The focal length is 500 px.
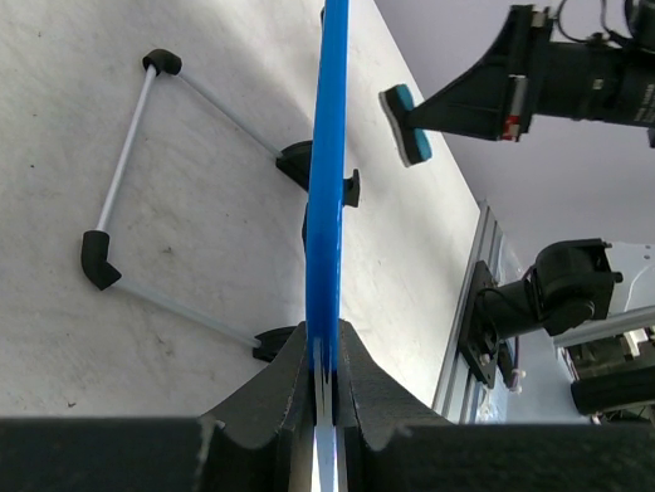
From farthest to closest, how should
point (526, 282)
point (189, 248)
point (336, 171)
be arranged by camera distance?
point (526, 282) → point (189, 248) → point (336, 171)

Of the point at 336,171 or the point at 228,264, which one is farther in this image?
the point at 228,264

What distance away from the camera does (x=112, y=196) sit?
0.751ft

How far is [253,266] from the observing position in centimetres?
29.6

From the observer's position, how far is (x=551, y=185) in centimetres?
80.5

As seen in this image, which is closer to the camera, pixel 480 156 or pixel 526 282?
pixel 526 282

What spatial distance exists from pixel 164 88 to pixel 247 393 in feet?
0.81

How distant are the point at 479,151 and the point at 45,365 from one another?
75.4 centimetres

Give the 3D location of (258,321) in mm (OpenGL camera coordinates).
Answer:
(-40, -43, -282)

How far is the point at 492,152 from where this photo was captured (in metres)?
0.81

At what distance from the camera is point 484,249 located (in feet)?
2.35

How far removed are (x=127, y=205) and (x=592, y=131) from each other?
729 mm

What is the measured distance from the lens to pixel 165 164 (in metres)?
0.27

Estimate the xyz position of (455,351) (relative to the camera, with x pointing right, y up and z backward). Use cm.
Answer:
(13.3, -11.0, -50.6)

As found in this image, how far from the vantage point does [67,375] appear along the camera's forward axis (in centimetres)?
18.4

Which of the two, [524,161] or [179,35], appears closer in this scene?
[179,35]

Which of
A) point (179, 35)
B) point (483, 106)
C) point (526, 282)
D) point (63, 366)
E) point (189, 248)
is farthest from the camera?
point (526, 282)

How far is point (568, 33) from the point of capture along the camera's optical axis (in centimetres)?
70.8

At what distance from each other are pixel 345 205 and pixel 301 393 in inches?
13.14

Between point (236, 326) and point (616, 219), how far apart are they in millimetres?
746

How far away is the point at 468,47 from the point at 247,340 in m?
0.66

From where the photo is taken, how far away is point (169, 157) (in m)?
0.27

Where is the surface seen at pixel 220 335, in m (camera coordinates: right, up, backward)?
(-0.055, -0.046, -0.254)
